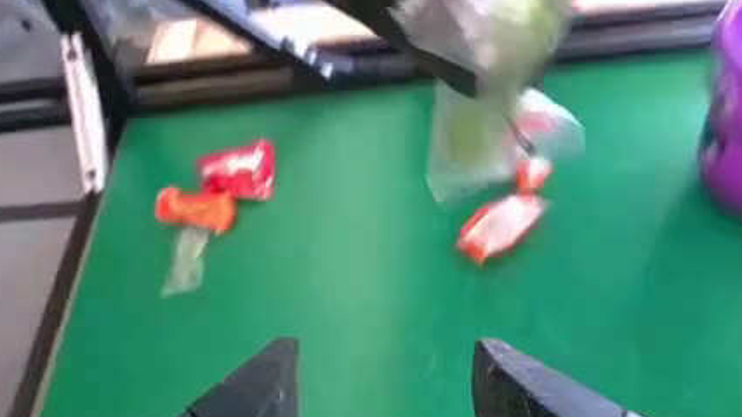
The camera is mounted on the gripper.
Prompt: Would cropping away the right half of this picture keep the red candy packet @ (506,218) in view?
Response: No.

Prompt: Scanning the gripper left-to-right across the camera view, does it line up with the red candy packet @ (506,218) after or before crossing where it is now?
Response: After.

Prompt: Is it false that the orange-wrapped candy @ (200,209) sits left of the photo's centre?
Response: No.

